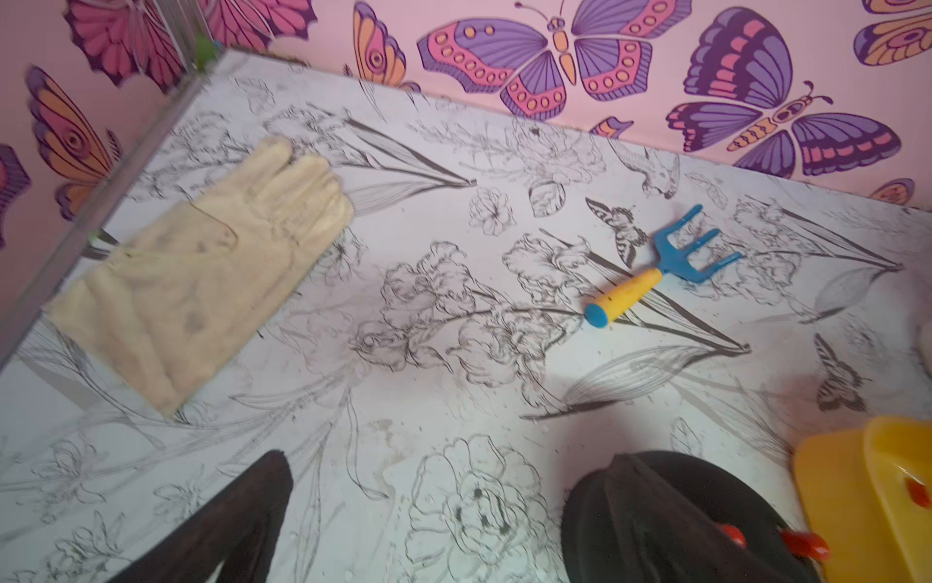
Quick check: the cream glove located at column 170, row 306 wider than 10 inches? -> No
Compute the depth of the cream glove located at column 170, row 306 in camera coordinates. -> Along the camera's viewing axis, the cream glove located at column 170, row 306 is 10.4 inches out.
